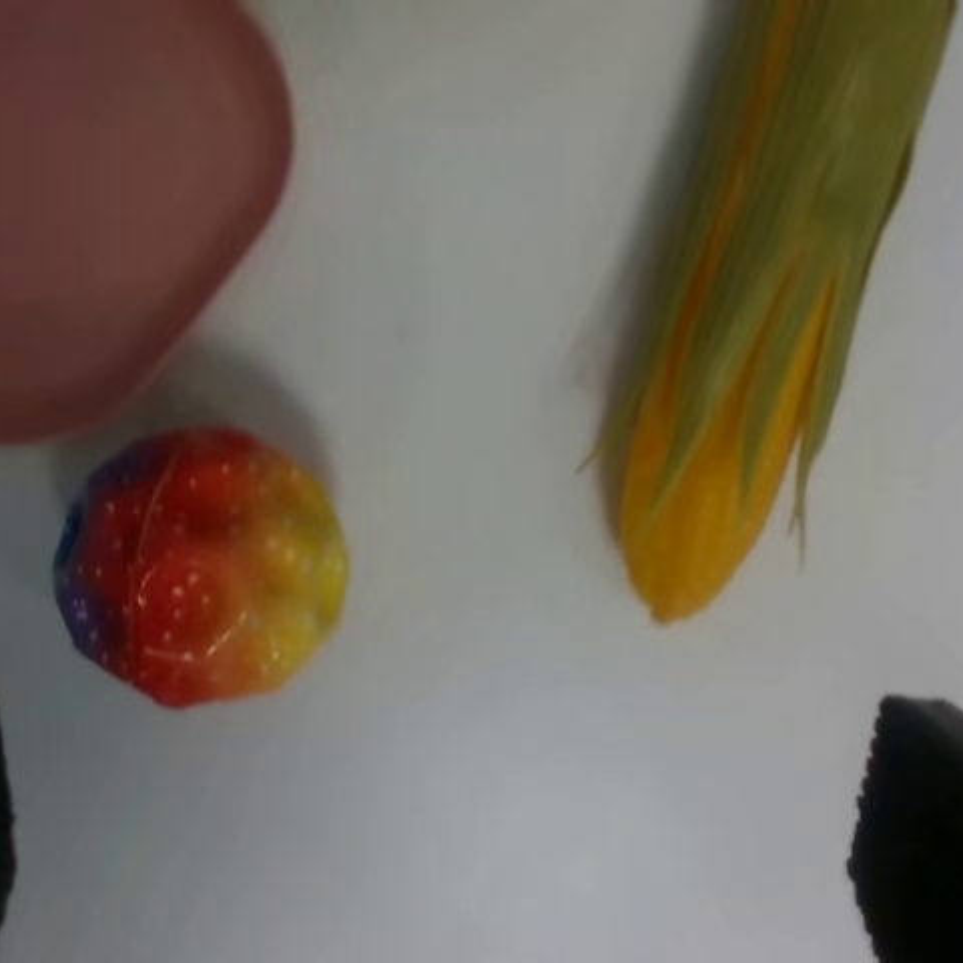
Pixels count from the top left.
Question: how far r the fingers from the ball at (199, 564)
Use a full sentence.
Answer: The Euclidean distance from the gripper fingertips to the ball at (199, 564) is 14.3 cm.

